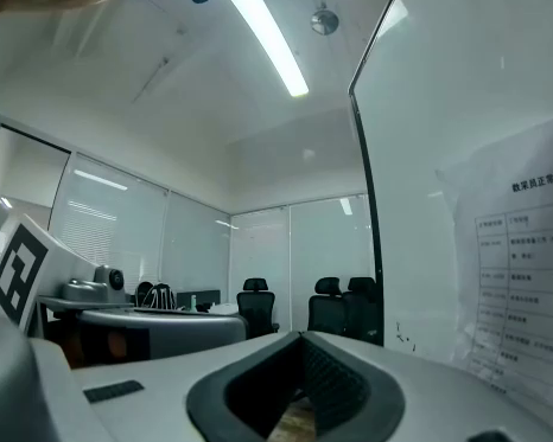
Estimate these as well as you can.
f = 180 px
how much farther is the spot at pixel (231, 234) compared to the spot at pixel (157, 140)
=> around 105 cm
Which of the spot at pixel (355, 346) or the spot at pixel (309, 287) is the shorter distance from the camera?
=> the spot at pixel (355, 346)
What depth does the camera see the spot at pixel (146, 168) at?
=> around 202 cm
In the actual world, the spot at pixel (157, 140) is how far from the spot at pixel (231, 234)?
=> around 186 cm
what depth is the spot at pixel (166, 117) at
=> around 228 cm
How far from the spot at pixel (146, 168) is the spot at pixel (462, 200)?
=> around 269 cm
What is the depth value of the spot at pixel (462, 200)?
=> around 12 cm
